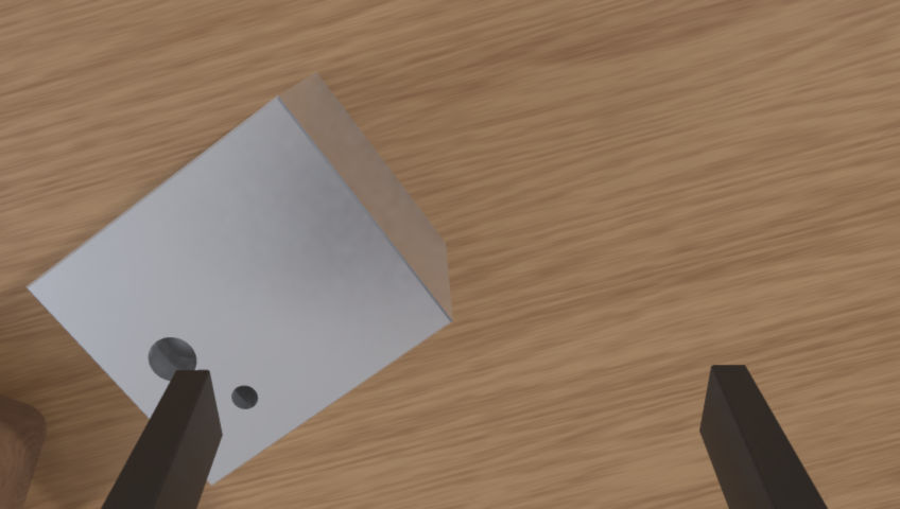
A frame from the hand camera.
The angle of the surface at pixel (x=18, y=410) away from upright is 0°.
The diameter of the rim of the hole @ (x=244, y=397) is 0.6 cm.
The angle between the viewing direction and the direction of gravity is 17°.
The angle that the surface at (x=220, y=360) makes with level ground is 0°.
